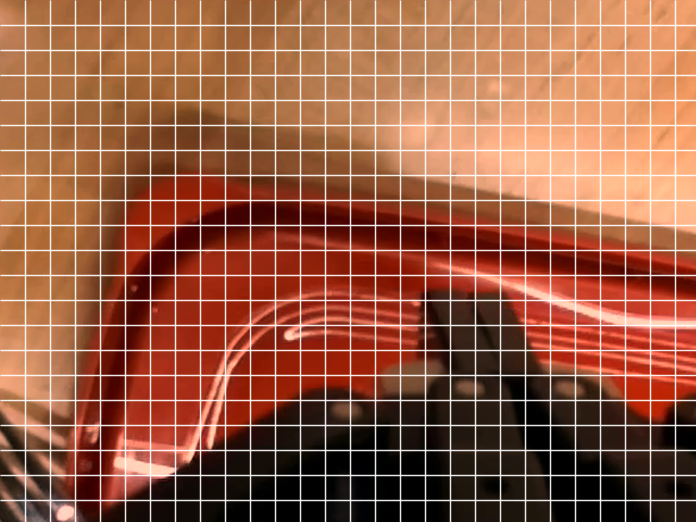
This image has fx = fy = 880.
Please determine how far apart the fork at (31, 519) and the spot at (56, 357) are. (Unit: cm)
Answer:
4.4
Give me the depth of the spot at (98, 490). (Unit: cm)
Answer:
20.4
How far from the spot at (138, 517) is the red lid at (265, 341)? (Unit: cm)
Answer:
10.0
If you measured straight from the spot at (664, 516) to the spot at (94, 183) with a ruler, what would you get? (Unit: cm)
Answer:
12.7
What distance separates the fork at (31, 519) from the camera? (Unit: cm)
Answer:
20.8
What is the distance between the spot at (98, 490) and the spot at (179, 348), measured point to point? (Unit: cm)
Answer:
4.2
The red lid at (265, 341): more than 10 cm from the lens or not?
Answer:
Yes
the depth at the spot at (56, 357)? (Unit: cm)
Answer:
19.5
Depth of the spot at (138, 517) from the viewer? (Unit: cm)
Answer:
9.7
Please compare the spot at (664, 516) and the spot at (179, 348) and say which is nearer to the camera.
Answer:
spot at (664, 516)
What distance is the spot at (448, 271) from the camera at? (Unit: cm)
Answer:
19.8
